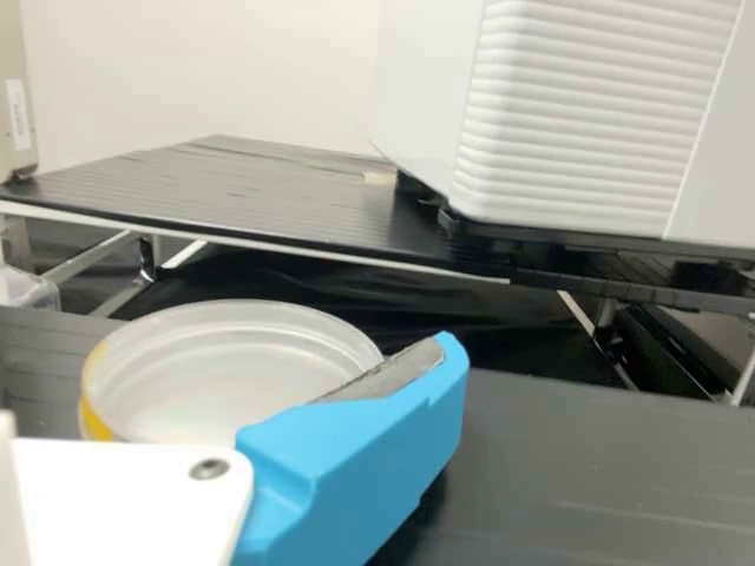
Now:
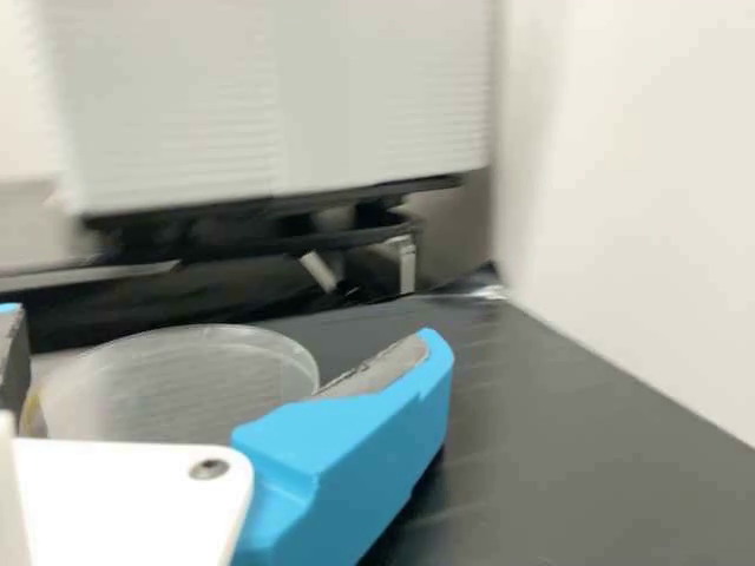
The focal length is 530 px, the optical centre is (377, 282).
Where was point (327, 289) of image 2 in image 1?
[588, 330]
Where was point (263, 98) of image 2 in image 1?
[689, 135]
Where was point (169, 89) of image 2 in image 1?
[599, 112]
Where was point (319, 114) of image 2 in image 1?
[741, 163]
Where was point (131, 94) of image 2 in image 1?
[561, 113]
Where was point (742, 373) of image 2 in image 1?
out of view
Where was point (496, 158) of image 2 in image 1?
out of view
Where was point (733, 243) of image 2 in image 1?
out of view
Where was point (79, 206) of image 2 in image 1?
[472, 214]
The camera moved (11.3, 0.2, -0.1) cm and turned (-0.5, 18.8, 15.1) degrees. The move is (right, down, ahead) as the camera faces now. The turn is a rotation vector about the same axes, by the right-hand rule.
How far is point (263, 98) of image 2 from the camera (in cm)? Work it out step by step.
In image 1: (689, 135)
Lens distortion: small
Corrected for the turn = (689, 135) rotated by (0.5, -18.8, -15.1) degrees = (447, 100)
Parallax in x = 447 − 263 = 184 px
Pixels from centre = 447 − 377 = 70 px
Depth = (focal length × move right − pixels from centre × move ahead) ÷ parallax = (530 × 11.3 − 70 × (-0.1)) ÷ 184 = (5989 − (-7)) ÷ 184 = 5996 ÷ 184 = 32.6 cm
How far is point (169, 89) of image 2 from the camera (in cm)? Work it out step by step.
In image 1: (599, 112)
Lens distortion: small
Corrected for the turn = (599, 112) rotated by (0.5, -18.8, -15.1) degrees = (368, 91)
Parallax in x = 368 − 169 = 199 px
Pixels from centre = 368 − 377 = -9 px
Depth = (focal length × move right − pixels from centre × move ahead) ÷ parallax = (530 × 11.3 − (-9) × (-0.1)) ÷ 199 = (5989 − 0.9) ÷ 199 = 5988.1 ÷ 199 = 30.1 cm
